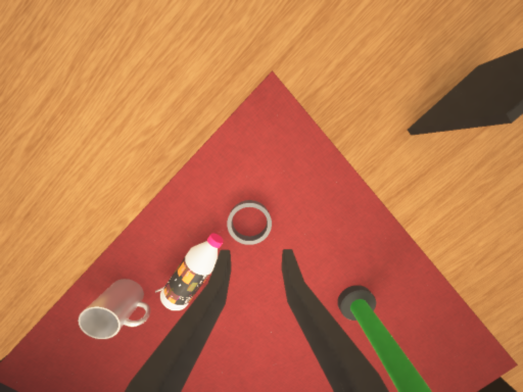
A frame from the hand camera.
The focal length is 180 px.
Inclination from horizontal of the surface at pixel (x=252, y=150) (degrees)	0
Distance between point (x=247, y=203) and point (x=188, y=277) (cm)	18
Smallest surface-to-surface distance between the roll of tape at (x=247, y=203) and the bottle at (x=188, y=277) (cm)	2
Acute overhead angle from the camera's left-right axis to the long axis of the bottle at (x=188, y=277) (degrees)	54
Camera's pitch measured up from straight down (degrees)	13
